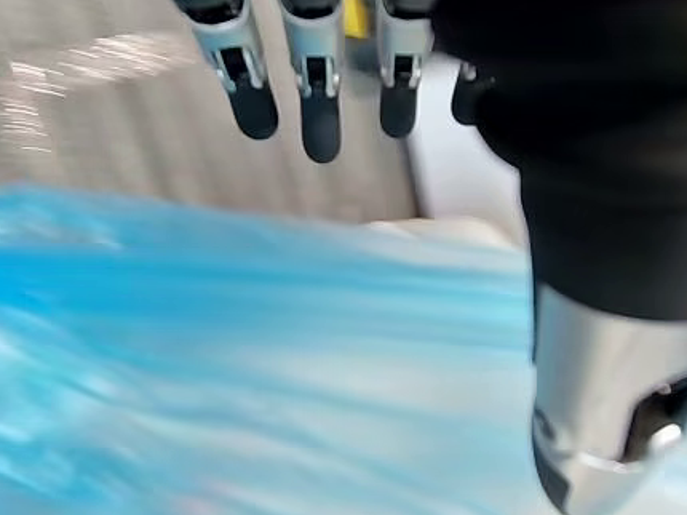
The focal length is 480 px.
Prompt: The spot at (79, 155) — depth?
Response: Looks like 722 millimeters.

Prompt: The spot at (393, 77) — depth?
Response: Looks like 168 millimeters.

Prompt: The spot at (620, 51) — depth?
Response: Looks like 45 millimeters.

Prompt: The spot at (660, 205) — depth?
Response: Looks like 51 millimeters.

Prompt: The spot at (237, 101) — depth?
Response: Looks like 172 millimeters.

